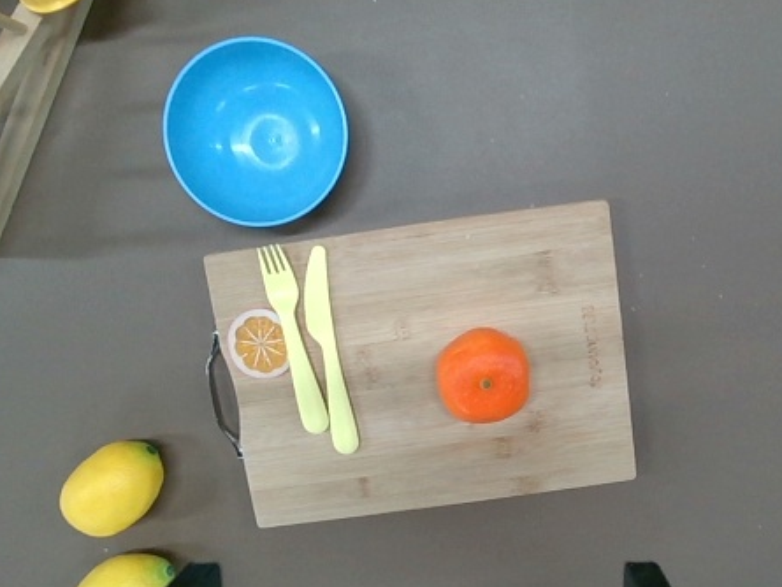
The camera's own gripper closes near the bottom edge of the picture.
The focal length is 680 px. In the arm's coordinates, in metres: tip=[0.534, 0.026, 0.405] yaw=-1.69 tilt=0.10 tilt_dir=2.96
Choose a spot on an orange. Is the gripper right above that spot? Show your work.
Orange: at (484, 366)
Where the gripper would land: (458, 305)
Gap right in the image ≈ 0.019 m
Gap up in the image ≈ -0.036 m
Image right, in the arm's axes = (cos(yaw), sin(yaw)) = (cos(-1.69), sin(-1.69)) = (-0.119, -0.993)
Image up, in the arm's axes = (-sin(yaw), cos(yaw)) = (0.993, -0.119)
Move = gap right × image right + gap up × image up = 0.019 × (-0.119, -0.993) + (-0.036) × (0.993, -0.119) = (-0.038, -0.015) m
New position = tip + move = (0.534, 0.026) + (-0.038, -0.015) = (0.496, 0.011) m
Length of the move = √((-0.038)² + (-0.015)²) = 0.041 m
Lined up (within 0.02 m)? 0.041 ≥ 0.02, so no
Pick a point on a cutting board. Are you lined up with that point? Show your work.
Cutting board: at (526, 273)
Where the gripper would land: (458, 305)
Gap right in the image ≈ 0.055 m
Gap up in the image ≈ 0.025 m
Image right, in the arm's axes = (cos(yaw), sin(yaw)) = (cos(-1.69), sin(-1.69)) = (-0.119, -0.993)
Image up, in the arm's axes = (-sin(yaw), cos(yaw)) = (0.993, -0.119)
Move = gap right × image right + gap up × image up = 0.055 × (-0.119, -0.993) + 0.025 × (0.993, -0.119) = (0.018, -0.058) m
New position = tip + move = (0.534, 0.026) + (0.018, -0.058) = (0.552, -0.032) m
Length of the move = √(0.018² + (-0.058)²) = 0.061 m
Lined up (within 0.02 m)? 0.061 ≥ 0.02, so no
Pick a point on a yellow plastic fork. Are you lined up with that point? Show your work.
Yellow plastic fork: at (280, 282)
Where the gripper would land: (458, 305)
Gap right in the image ≈ -0.141 m
Gap up in the image ≈ 0.023 m
Image right, in the arm's axes = (cos(yaw), sin(yaw)) = (cos(-1.69), sin(-1.69)) = (-0.119, -0.993)
Image up, in the arm's axes = (-sin(yaw), cos(yaw)) = (0.993, -0.119)
Move = gap right × image right + gap up × image up = -0.141 × (-0.119, -0.993) + 0.023 × (0.993, -0.119) = (0.040, 0.137) m
New position = tip + move = (0.534, 0.026) + (0.040, 0.137) = (0.574, 0.163) m
Length of the move = √(0.040² + 0.137²) = 0.143 m
Lined up (within 0.02 m)? 0.143 ≥ 0.02, so no
